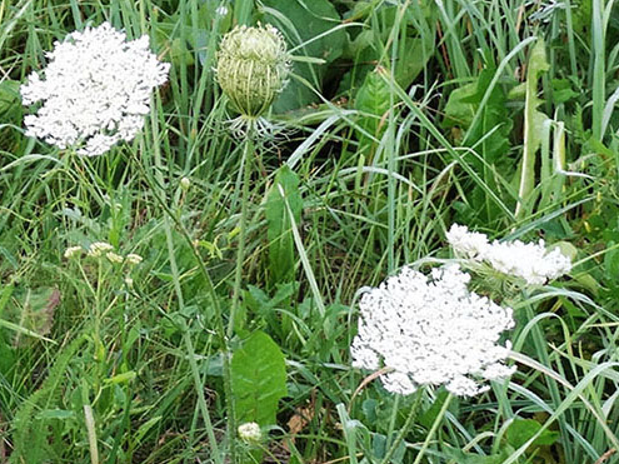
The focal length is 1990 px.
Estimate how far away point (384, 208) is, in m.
1.400
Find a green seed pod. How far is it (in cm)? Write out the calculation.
Position in the image: (253, 68)
Edges: (249, 116), (258, 24)
Span in pixels = sqrt((258 - 249)**2 + (116 - 24)**2) = 92 px
Real span ~ 4.5 cm
Depth = focal length * real span / span in pixels = 1990 * 4.5 / 92 = 97.3 cm
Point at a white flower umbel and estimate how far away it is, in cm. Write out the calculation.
Position in the image: (432, 333)
Edges: (358, 322), (510, 345)
Span in pixels = sqrt((510 - 358)**2 + (345 - 322)**2) = 154 px
Real span ~ 7.5 cm
Depth = focal length * real span / span in pixels = 1990 * 7.5 / 154 = 96.9 cm
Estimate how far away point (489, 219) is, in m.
1.398
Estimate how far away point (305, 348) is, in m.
1.282
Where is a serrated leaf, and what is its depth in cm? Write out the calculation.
Position in the image: (258, 380)
Edges: (256, 422), (259, 332)
Span in pixels = sqrt((259 - 256)**2 + (422 - 332)**2) = 90 px
Real span ~ 5.4 cm
Depth = focal length * real span / span in pixels = 1990 * 5.4 / 90 = 119.4 cm
